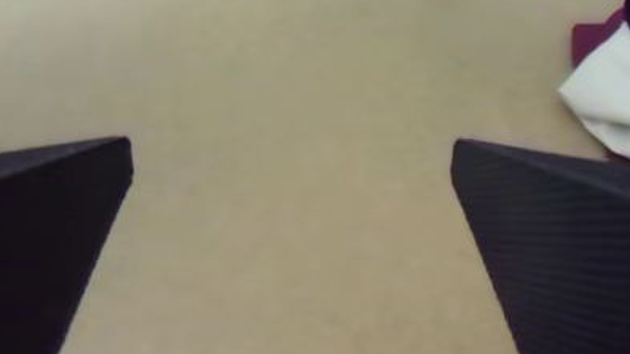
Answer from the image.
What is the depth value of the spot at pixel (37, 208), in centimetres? 7.5cm.
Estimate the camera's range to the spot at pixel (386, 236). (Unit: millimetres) 300mm.
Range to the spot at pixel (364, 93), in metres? 0.350m.
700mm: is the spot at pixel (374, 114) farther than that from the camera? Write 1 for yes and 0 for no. 0
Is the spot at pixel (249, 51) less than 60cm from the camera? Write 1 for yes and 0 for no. 1
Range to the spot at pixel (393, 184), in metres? 0.316m.
